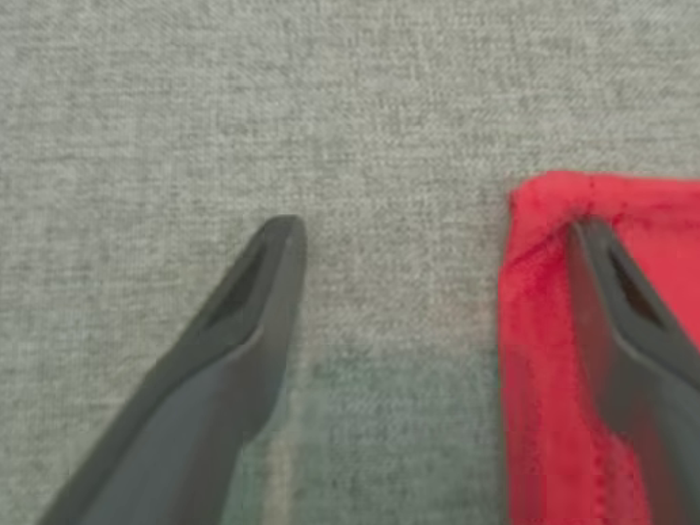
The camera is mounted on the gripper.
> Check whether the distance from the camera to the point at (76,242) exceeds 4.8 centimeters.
Yes
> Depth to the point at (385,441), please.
It's 10 centimeters away.
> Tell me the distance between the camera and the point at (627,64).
Estimated at 11 centimeters.
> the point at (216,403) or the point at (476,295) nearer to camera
The point at (216,403), I think.
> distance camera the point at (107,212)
The depth is 11 centimeters.
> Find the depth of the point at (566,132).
Estimated at 11 centimeters.
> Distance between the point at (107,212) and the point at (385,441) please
Estimated: 5 centimeters.
